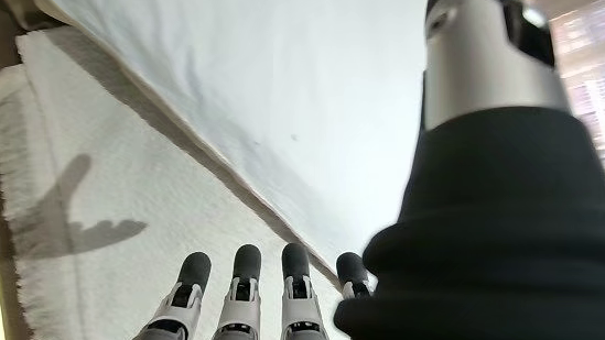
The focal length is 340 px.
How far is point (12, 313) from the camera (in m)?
0.347
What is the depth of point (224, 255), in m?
0.352
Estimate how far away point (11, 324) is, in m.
0.347
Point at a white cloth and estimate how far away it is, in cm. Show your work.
Pixel: (112, 198)
Opposite edges: (15, 239), (237, 187)
Size in pixels = √((237 − 15)² + (239 − 187)²) = 228 px
True size ≈ 23.3 cm
Distance = focal length × true size / size in pixels = 340 × 23.3 / 228 = 34.7 cm
